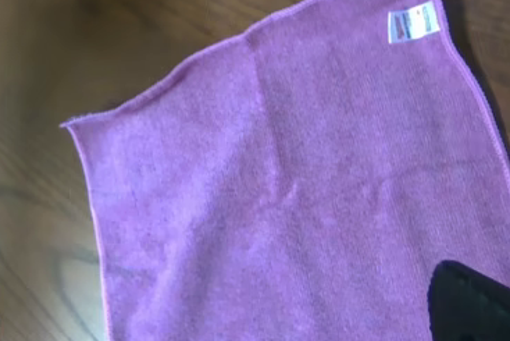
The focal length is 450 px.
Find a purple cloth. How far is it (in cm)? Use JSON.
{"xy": [298, 173], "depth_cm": 32.6}
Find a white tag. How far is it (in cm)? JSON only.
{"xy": [413, 24], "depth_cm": 31.5}
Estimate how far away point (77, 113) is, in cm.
41.6
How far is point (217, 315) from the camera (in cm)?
33.0
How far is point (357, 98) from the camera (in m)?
0.320
